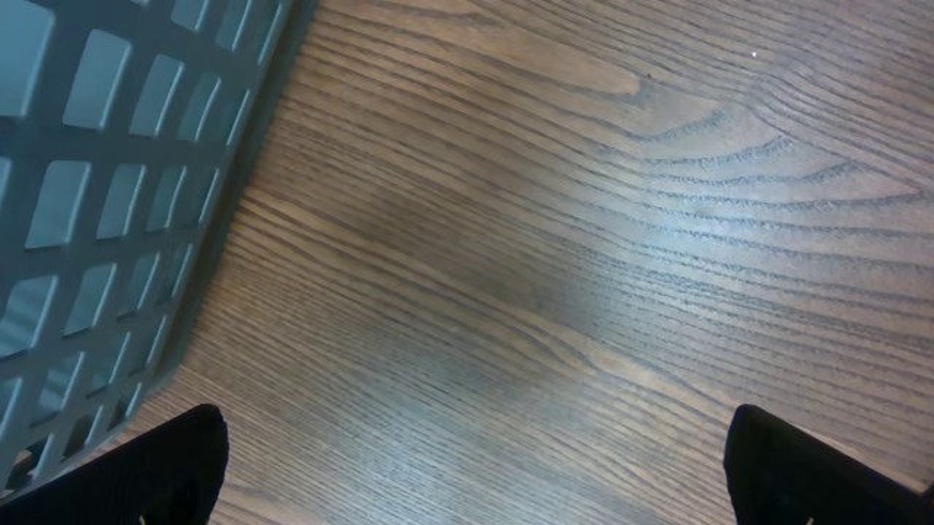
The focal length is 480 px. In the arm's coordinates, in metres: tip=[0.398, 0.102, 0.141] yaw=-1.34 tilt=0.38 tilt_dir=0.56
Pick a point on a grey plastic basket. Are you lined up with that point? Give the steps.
Grey plastic basket: pixel (140, 79)
Going straight down, the gripper lands at: (505, 302)
Offset right in the picture: about -0.106 m
Offset up in the picture: about 0.083 m
Picture right, in the arm's axes = (cos(yaw), sin(yaw)) = (cos(-1.34), sin(-1.34)) = (0.229, -0.973)
Picture up, in the arm's axes = (-sin(yaw), cos(yaw)) = (0.973, 0.229)
Move = offset right * picture right + offset up * picture up = -0.106 * (0.229, -0.973) + 0.083 * (0.973, 0.229) = (0.056, 0.122) m
Target = tip + move = (0.398, 0.102) + (0.056, 0.122) = (0.454, 0.224) m
Length of the move = sqrt(0.056^2 + 0.122^2) = 0.134 m
Lined up (within 0.02 m)? 0.134 >= 0.02, so no
